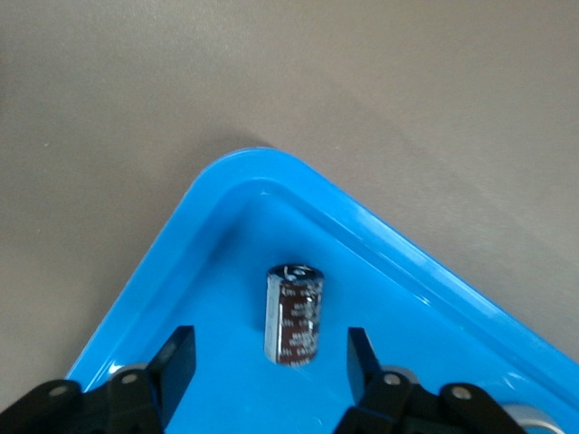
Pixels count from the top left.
Measure the width of the dark cylindrical capacitor from the image. A rough figure will do.
3 centimetres
how long is the thing, the dark cylindrical capacitor
A rough figure will do.
5 centimetres
So how far away from us is the dark cylindrical capacitor in this picture? A rough figure will do.
17 centimetres
